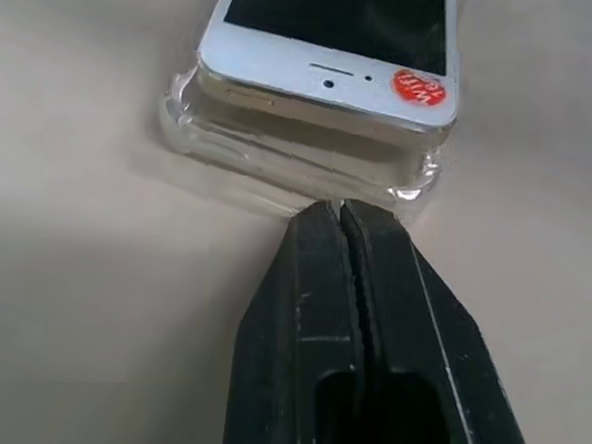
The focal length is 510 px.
From the camera, how far is the red sticker @ x=419, y=88 (cm)?
=> 10.6 cm.
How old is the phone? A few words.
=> Can't tell from the photo.
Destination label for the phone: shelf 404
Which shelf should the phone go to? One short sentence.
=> The phone should go to shelf 404.
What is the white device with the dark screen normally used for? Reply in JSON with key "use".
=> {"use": "making calls, messaging and running apps"}
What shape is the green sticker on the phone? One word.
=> Red
